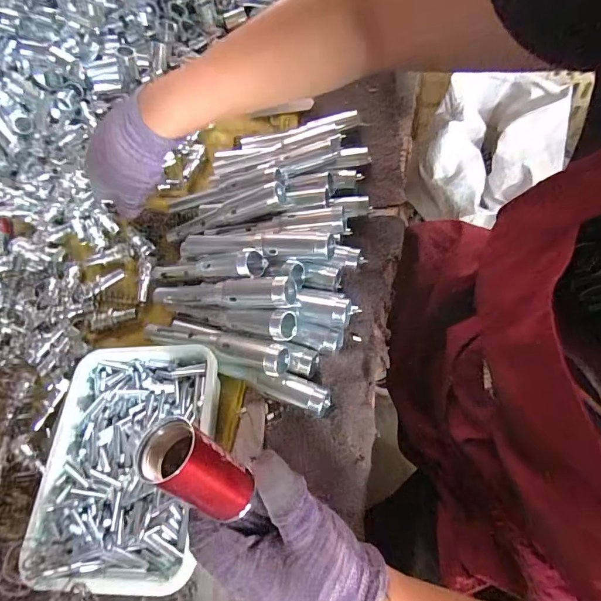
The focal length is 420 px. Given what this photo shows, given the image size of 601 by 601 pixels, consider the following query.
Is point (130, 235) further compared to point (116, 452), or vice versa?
point (130, 235)

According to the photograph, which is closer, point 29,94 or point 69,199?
point 69,199

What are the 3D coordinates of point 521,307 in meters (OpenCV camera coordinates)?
(0.121, 0.004, 0.229)

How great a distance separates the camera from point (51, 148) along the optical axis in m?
0.528

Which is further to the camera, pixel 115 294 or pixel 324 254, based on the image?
pixel 115 294

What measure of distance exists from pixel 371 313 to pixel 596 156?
8.67 inches

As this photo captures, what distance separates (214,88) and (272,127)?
19.3cm

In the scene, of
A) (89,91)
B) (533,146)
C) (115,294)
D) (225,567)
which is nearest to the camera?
(225,567)

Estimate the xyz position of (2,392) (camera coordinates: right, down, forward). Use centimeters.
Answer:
(-27.6, 8.5, 38.7)

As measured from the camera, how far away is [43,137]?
0.528 metres

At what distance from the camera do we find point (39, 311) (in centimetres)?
42.7

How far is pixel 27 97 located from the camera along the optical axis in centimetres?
52.3

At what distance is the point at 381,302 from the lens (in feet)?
1.298

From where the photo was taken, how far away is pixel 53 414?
0.374m

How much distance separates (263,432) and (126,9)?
61.9 centimetres

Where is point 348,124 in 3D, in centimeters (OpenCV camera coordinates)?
(5.6, -20.7, 49.2)

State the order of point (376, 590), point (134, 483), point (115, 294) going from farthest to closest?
1. point (115, 294)
2. point (134, 483)
3. point (376, 590)

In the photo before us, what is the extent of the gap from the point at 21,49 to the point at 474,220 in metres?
0.835

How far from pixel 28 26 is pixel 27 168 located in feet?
0.619

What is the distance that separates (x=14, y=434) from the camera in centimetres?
36.8

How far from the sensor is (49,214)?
18.81 inches

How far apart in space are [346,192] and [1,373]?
384 mm

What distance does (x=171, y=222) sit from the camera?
1.540ft
